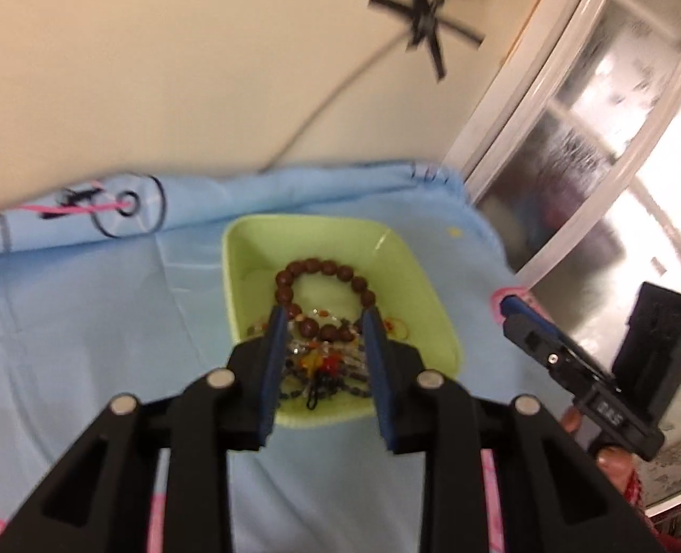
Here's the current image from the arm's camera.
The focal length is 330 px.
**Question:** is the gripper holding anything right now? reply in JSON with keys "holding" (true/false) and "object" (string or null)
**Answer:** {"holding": false, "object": null}

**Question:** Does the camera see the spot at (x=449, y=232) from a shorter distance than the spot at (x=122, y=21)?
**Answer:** No.

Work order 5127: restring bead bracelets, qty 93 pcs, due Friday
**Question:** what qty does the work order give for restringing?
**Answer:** 93 pcs

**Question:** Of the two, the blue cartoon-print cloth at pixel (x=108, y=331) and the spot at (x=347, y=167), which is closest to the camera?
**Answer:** The blue cartoon-print cloth at pixel (x=108, y=331).

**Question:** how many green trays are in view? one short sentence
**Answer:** There is one green tray.

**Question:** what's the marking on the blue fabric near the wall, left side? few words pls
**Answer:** black loops and a pink line

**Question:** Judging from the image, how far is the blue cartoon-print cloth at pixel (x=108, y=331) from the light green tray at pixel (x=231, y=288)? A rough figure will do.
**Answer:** Approximately 104 mm.

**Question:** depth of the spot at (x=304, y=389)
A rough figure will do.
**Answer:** Approximately 231 mm.

